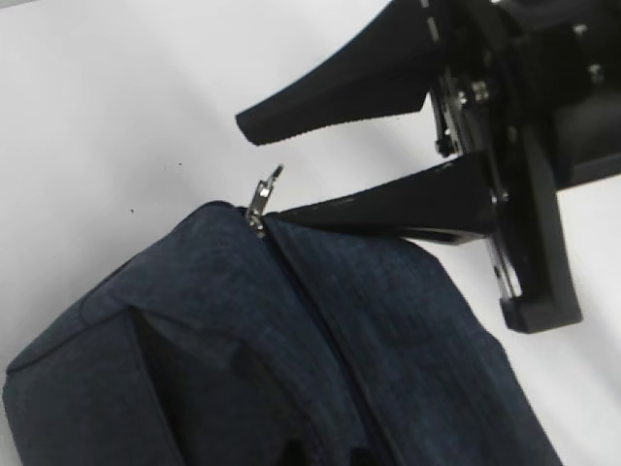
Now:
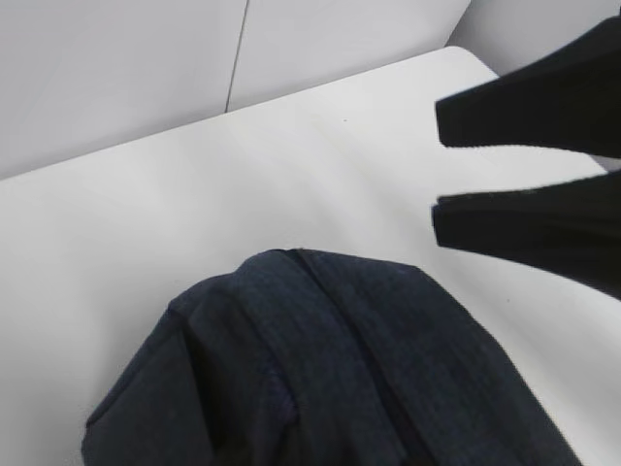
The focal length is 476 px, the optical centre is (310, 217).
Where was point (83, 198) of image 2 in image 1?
out of view
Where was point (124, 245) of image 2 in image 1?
[37, 124]
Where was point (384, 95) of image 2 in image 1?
out of view
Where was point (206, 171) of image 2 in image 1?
[126, 46]
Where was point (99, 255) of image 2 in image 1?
[9, 134]
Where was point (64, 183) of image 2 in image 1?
out of view
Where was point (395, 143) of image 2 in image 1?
[334, 26]
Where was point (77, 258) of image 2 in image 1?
out of view
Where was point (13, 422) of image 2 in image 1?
out of view
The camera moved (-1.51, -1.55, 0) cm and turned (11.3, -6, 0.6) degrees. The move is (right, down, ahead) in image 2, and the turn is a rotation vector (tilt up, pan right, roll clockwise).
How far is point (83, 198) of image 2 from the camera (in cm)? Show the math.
Match in image 1: out of view, so can't triangulate
Depth by eye ≈ 38.1 cm
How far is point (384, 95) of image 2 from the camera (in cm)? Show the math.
Match in image 1: out of view, so can't triangulate
Depth by eye ≈ 51.8 cm
